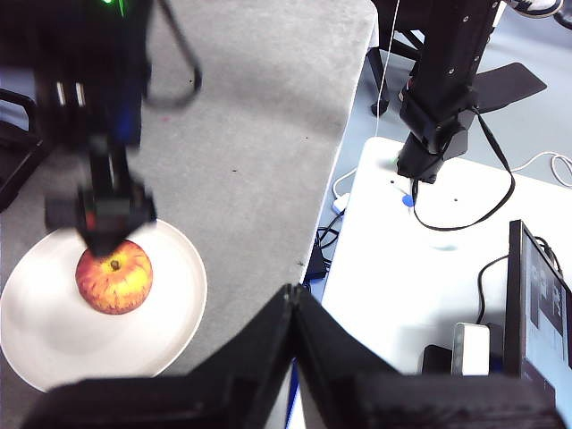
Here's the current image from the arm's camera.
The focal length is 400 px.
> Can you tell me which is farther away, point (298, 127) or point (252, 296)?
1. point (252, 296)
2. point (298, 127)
2.
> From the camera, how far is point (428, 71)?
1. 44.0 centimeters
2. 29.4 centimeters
1.
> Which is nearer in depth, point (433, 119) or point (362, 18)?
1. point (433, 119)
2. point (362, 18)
1.
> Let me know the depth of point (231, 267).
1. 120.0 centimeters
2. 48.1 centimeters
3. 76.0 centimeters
2.
